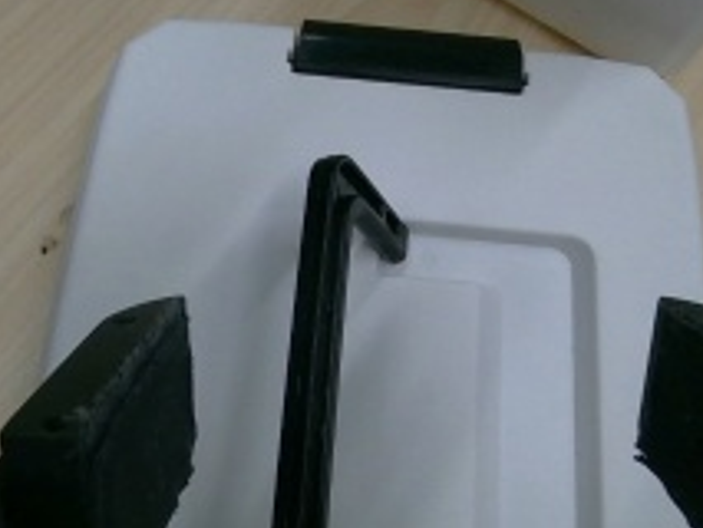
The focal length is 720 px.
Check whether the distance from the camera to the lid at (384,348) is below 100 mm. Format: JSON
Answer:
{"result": false}
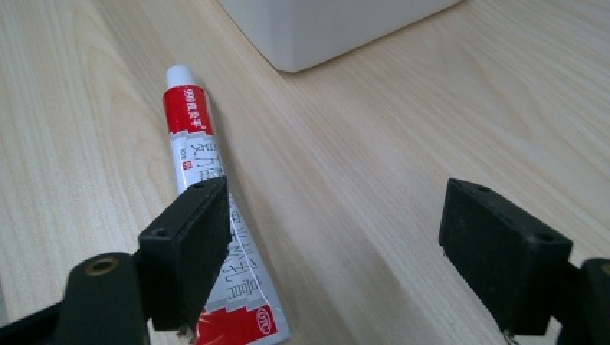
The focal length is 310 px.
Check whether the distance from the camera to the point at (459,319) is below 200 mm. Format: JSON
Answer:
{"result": true}
